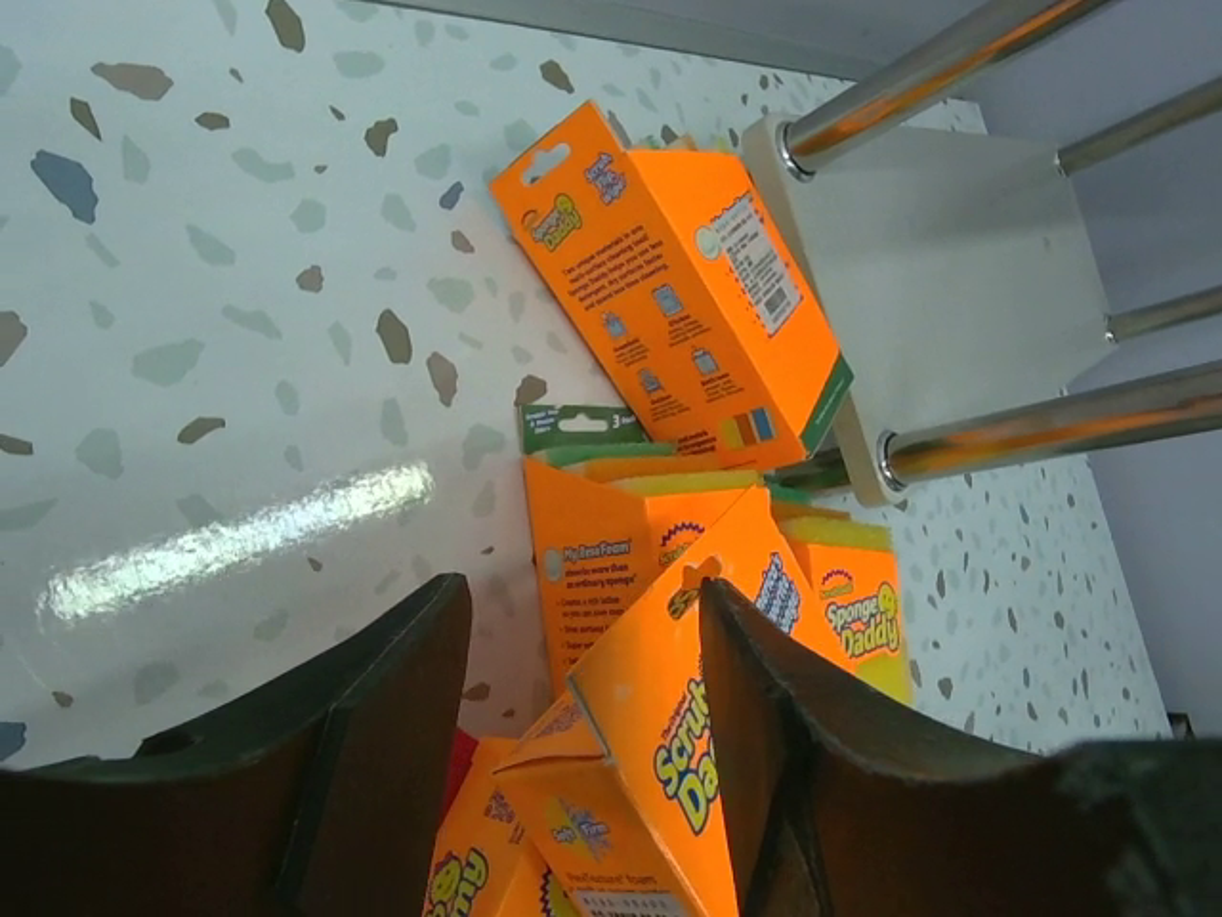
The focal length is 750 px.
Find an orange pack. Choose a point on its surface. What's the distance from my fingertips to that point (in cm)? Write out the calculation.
Where the fingertips would meet: at (581, 588), depth ≈ 14.8 cm
Orange pack: at (659, 249), depth ≈ 28.1 cm
Forward = object depth - fingertip depth = 28.1 - 14.8 = 13.3 cm
Right of the fingertips ≈ 2.2 cm
Down from the fingertips ≈ -10.6 cm
Distance = √(forward² + right² + down²) = √(13.3² + 2.2² + (-10.6)²) = 17.1 cm
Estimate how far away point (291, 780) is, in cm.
6.5
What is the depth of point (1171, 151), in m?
0.689
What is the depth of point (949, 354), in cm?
43.4
